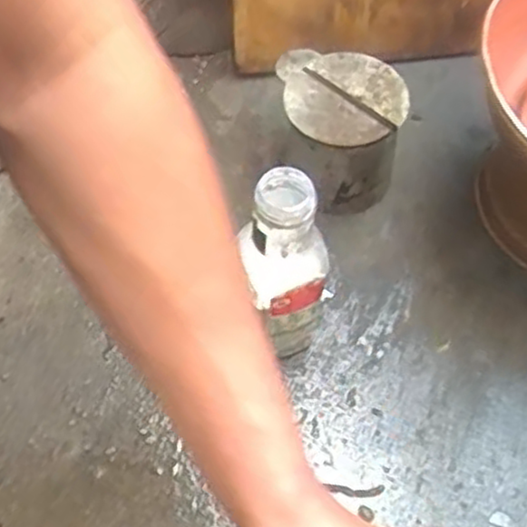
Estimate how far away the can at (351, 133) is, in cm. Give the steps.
Edges: (341, 51), (341, 214)
Physical size ≈ 15.2 cm
Size in the image = 214 − 51 = 163 px
Focal length ≈ 730 px
Distance = focal length × physical size ÷ size in the image = 730 × 15.2 ÷ 163 = 68.1 cm
